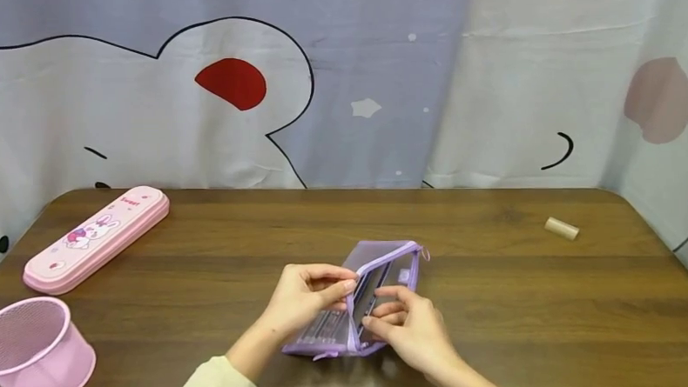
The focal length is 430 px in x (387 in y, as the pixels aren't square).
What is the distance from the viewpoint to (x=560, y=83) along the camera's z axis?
25.58 inches

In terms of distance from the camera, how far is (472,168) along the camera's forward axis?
0.767 m

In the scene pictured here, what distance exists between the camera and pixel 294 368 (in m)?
0.519

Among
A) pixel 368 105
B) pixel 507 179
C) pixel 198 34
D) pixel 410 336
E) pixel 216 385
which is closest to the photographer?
pixel 216 385

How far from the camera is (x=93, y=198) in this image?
76.0 cm

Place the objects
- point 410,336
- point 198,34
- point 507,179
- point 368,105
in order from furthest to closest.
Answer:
point 507,179 > point 368,105 > point 198,34 > point 410,336

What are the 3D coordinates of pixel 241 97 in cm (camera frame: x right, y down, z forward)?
(-15.9, -16.5, 64.6)

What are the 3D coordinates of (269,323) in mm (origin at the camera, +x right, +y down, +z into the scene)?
(-75, 143, 443)

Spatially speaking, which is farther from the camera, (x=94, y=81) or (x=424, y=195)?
(x=424, y=195)

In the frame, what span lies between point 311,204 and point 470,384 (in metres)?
0.427

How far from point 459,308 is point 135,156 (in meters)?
0.583

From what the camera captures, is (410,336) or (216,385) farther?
(410,336)

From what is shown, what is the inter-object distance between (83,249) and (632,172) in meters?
0.899

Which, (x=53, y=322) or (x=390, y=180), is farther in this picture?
(x=390, y=180)

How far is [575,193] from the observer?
0.784 meters

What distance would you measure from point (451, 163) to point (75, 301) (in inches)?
24.34

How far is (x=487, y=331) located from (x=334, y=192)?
0.356 m

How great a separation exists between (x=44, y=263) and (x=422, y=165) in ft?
1.963

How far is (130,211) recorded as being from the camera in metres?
0.663

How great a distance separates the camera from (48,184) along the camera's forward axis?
730mm

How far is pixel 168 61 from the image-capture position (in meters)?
0.594

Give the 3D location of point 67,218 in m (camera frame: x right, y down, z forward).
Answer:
(-0.466, 0.046, 0.715)

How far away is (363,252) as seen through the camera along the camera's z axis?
0.622m
